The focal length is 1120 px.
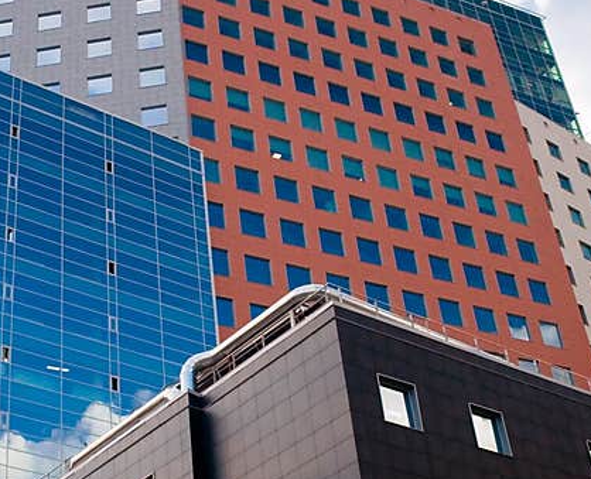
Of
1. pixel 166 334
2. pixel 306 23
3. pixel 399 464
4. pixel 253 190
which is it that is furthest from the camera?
pixel 306 23

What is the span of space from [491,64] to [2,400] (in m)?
47.5

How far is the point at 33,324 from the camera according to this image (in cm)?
4798

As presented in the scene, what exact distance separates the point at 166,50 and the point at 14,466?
95.8ft

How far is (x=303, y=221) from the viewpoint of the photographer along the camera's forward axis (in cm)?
6130

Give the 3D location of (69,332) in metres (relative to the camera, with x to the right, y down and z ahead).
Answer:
(-9.91, 4.10, 48.86)

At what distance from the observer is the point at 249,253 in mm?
58420

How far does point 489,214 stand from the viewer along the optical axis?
226 ft

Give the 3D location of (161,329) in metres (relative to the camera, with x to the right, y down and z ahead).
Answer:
(-6.24, 4.23, 51.94)

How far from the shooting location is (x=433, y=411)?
87.2 feet

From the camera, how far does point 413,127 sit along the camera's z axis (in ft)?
232

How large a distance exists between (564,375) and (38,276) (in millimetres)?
30367

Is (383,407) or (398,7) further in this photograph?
(398,7)

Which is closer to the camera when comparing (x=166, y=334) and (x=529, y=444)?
(x=529, y=444)

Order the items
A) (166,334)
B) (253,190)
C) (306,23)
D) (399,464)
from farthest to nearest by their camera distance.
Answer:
(306,23), (253,190), (166,334), (399,464)

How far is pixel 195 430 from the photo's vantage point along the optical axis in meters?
28.0

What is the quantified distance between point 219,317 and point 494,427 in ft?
92.9

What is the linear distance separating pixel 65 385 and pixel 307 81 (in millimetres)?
29114

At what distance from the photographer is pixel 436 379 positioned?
27.4m

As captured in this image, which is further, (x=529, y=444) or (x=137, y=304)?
(x=137, y=304)

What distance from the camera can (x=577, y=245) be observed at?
2862 inches

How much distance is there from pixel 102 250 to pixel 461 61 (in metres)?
35.3

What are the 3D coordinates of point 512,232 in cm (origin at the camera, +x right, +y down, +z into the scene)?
(1327, -42, 6854)
